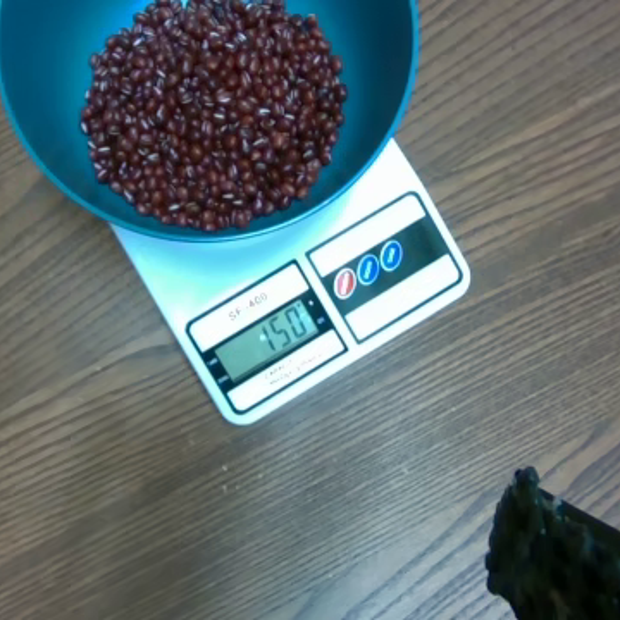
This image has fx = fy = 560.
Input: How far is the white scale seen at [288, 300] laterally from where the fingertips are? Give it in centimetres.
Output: Right 3 centimetres
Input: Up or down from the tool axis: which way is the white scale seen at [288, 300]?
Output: Down
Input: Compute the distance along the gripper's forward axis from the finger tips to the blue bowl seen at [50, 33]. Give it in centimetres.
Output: 21 centimetres
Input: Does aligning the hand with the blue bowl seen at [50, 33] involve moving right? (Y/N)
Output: N
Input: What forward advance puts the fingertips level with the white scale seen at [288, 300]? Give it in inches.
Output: 8 inches
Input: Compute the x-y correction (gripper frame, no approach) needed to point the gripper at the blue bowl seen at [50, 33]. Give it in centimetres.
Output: Left 8 centimetres; up 7 centimetres
